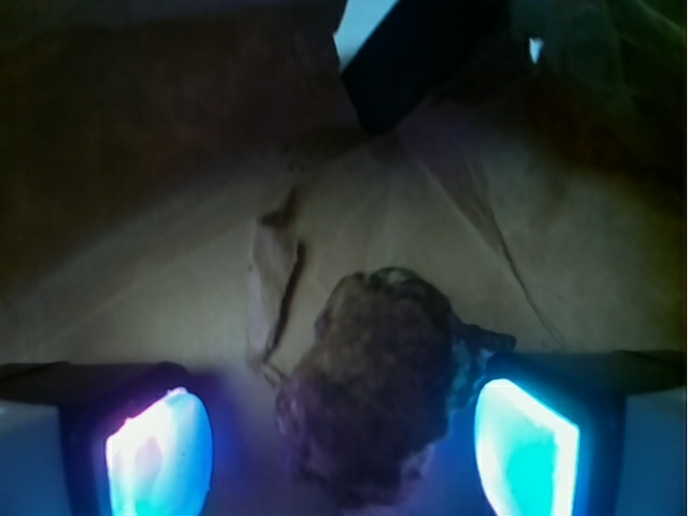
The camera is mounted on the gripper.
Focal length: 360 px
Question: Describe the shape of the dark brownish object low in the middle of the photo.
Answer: It is an irregular, lumpy, roughly rounded shape with ragged edges.

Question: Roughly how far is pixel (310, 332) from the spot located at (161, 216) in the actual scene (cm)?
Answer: 4.1 cm

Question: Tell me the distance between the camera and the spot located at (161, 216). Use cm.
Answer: 7.6 cm

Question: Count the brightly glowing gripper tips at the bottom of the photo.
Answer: Two

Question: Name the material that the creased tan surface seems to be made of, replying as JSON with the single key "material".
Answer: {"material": "paper"}

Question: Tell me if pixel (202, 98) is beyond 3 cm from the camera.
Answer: yes

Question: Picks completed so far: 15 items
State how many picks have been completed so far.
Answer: 15 items

